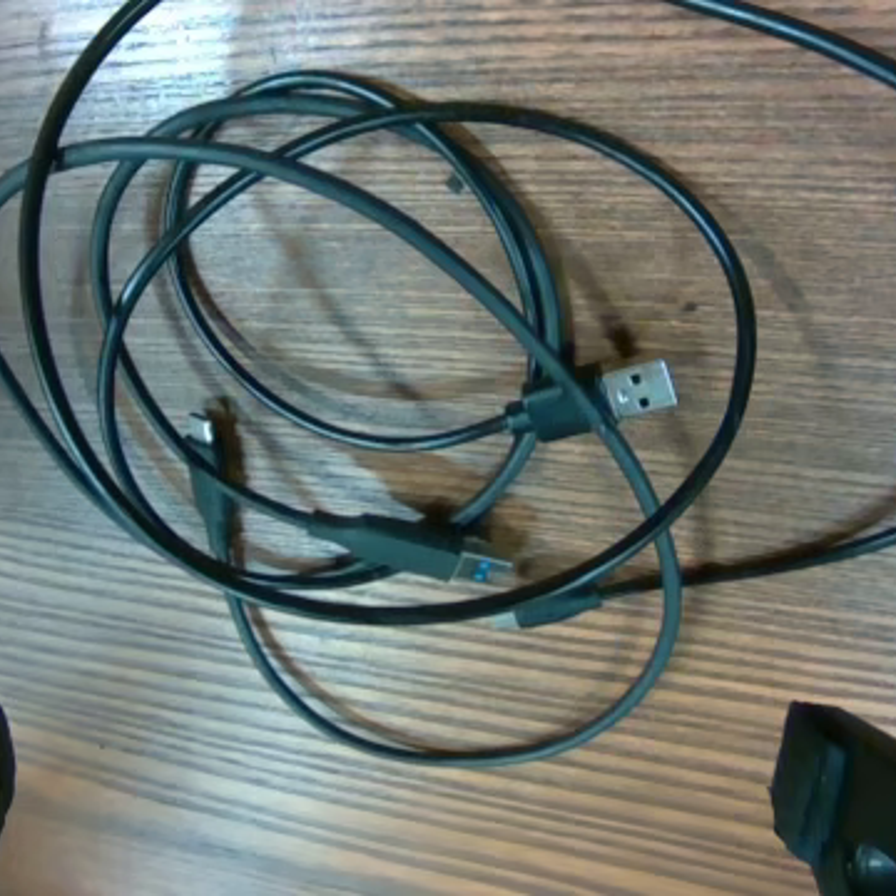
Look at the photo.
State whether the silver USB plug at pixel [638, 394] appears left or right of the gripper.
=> right
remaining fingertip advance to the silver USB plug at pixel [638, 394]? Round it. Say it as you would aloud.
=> eight centimetres
